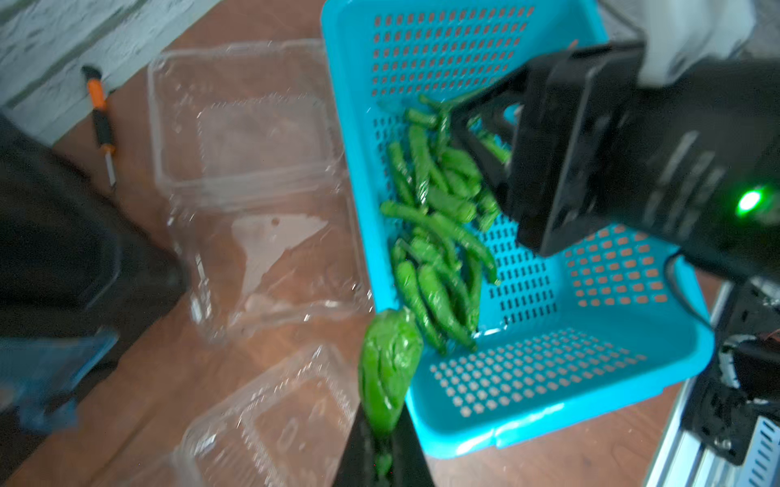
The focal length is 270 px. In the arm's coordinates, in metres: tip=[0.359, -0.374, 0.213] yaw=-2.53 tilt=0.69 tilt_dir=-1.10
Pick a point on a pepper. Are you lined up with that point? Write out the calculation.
Pepper: at (434, 293)
Going straight down, the gripper lands at: (365, 340)
Gap right in the image ≈ 0.065 m
Gap up in the image ≈ 0.044 m
Image right, in the arm's axes = (cos(yaw), sin(yaw)) = (cos(-2.53), sin(-2.53)) = (-0.819, -0.574)
Image up, in the arm's axes = (-sin(yaw), cos(yaw)) = (0.574, -0.819)
Move = gap right · image right + gap up · image up = 0.065 · (-0.819, -0.574) + 0.044 · (0.574, -0.819) = (-0.028, -0.073) m
New position = tip + move = (0.359, -0.374) + (-0.028, -0.073) = (0.331, -0.447) m
Length of the move = √((-0.028)² + (-0.073)²) = 0.078 m
Lined up (within 0.02 m)? 0.078 ≥ 0.02, so no
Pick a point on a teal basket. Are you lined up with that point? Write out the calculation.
Teal basket: at (589, 337)
Going straight down, the gripper lands at: (365, 340)
Gap right in the image ≈ 0.216 m
Gap up in the image ≈ 0.003 m
Image right, in the arm's axes = (cos(yaw), sin(yaw)) = (cos(-2.53), sin(-2.53)) = (-0.819, -0.574)
Image up, in the arm's axes = (-sin(yaw), cos(yaw)) = (0.574, -0.819)
Move = gap right · image right + gap up · image up = 0.216 · (-0.819, -0.574) + 0.003 · (0.574, -0.819) = (-0.175, -0.126) m
New position = tip + move = (0.359, -0.374) + (-0.175, -0.126) = (0.184, -0.500) m
Length of the move = √((-0.175)² + (-0.126)²) = 0.216 m
Lined up (within 0.02 m)? 0.216 ≥ 0.02, so no
